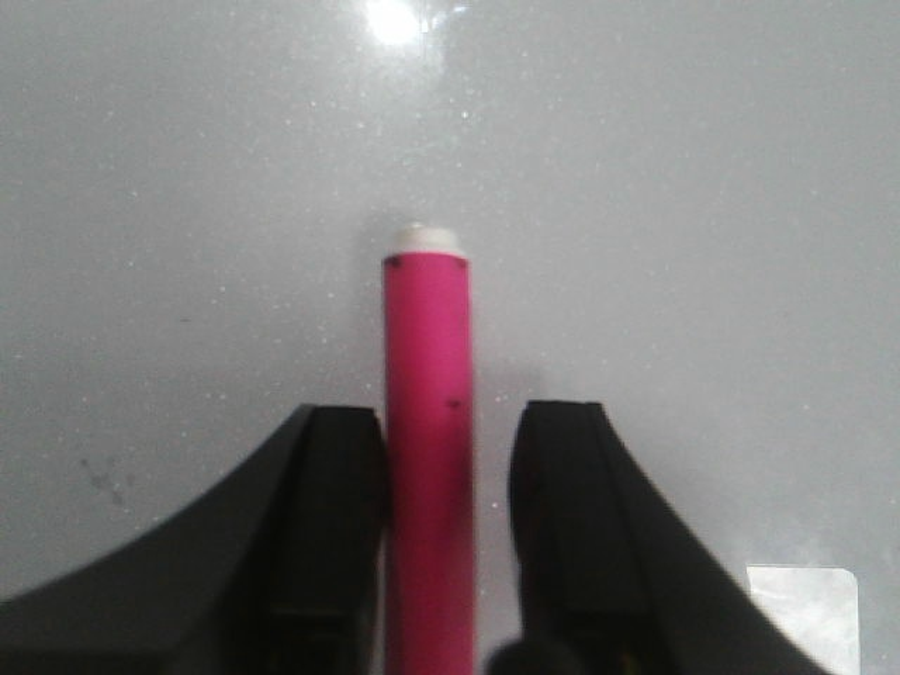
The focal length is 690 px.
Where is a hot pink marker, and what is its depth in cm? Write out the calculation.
Pixel: (425, 423)
Edges: (388, 451), (472, 450)
Apparent size = √((472 - 388)² + (451 - 450)²) = 84 px
True size ≈ 1.3 cm
Distance = focal length · true size / apparent size = 690 · 1.3 / 84 = 10.7 cm
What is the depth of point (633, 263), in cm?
12.7
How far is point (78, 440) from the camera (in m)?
0.125
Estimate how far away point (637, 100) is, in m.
0.130
